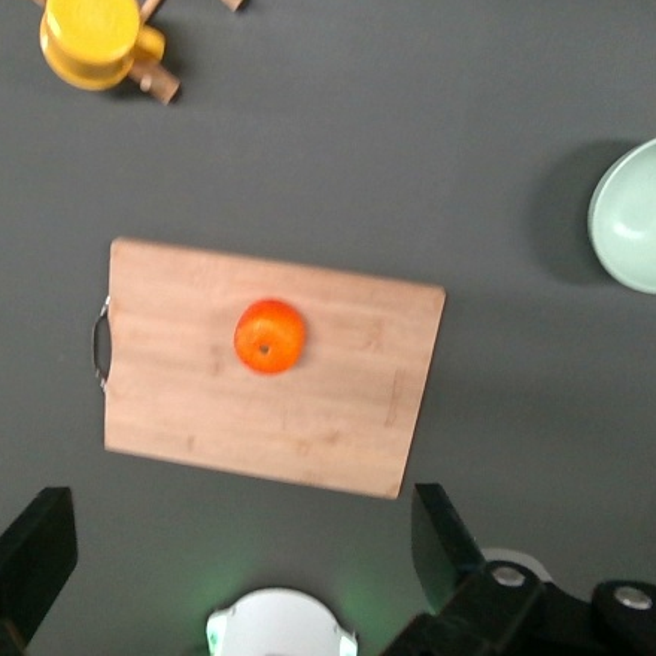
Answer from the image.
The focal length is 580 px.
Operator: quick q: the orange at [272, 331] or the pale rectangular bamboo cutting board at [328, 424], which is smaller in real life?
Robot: the orange
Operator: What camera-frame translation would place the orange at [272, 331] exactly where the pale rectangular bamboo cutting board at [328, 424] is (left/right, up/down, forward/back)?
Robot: right 5.8 cm, down 10.1 cm, forward 8.3 cm
